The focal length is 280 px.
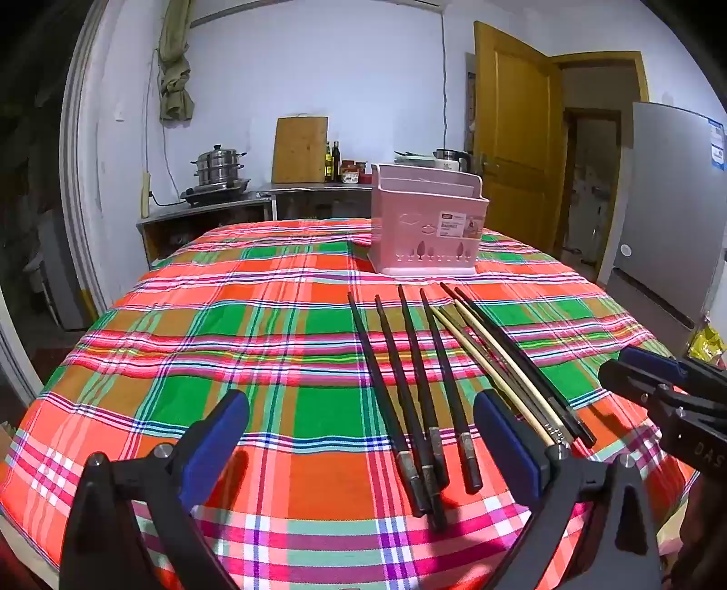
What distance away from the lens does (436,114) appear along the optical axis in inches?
59.24

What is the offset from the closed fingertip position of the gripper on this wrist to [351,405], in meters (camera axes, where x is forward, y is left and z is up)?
(0.045, 0.005, -0.026)

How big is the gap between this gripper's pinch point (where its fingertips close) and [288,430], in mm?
61

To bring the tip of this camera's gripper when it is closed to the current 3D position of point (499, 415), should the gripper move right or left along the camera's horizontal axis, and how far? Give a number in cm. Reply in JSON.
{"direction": "right", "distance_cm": 5.0}

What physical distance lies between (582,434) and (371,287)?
26.2 centimetres

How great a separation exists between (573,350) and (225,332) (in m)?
0.340

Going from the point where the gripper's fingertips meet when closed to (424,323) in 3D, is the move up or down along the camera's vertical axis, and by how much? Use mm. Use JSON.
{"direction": "up", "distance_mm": 24}

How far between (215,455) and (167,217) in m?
1.448

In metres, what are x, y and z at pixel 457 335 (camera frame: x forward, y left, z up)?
(0.239, -0.087, -0.021)

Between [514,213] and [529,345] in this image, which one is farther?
[514,213]

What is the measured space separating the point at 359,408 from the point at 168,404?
0.446 feet

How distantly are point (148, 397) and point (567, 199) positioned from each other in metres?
3.892

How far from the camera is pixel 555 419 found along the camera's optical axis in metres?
0.150

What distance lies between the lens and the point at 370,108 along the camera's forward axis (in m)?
1.435

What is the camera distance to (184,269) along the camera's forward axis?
36.1cm

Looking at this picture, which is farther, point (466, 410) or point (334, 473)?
point (466, 410)

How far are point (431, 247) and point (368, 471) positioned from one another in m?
0.285

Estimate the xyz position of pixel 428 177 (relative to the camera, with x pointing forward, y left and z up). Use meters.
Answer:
(0.377, -0.103, 0.202)

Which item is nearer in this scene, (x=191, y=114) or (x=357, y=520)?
(x=357, y=520)

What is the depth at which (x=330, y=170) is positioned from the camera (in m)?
1.565

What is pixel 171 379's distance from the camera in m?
0.177

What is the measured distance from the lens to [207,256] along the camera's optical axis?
40.9 centimetres

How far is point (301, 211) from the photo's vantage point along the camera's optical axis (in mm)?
1575

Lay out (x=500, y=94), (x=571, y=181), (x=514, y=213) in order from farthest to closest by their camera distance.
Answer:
(x=571, y=181)
(x=514, y=213)
(x=500, y=94)

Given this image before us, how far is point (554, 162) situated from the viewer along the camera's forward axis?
1.449 metres

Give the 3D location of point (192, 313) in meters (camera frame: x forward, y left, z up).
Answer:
(0.260, 0.178, -0.002)

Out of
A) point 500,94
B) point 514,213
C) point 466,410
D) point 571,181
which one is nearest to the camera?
point 466,410
